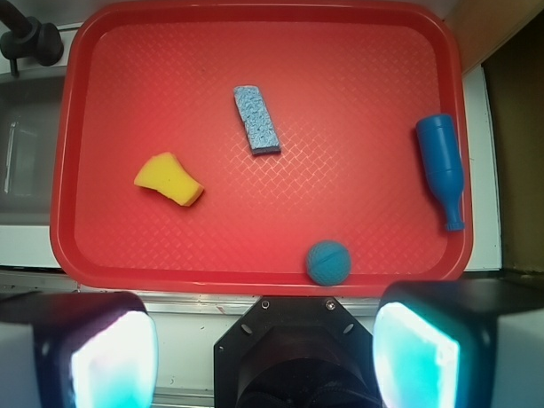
Q: How far back from the lens is the red tray at column 252, row 23?
A: About 304 mm.
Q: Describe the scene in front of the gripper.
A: A red tray with a textured surface holds a few small items in blue and yellow. Part of a grey sink shows at the left, and two gripper fingers with a bright glow reach in from the bottom.
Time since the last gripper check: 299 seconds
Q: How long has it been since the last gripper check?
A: It has been 299 seconds since the last gripper check.
Q: What's the camera's distance to the pale blue sponge block at column 256, row 119?
A: About 283 mm.
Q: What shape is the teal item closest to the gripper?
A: It is round, like a ball.
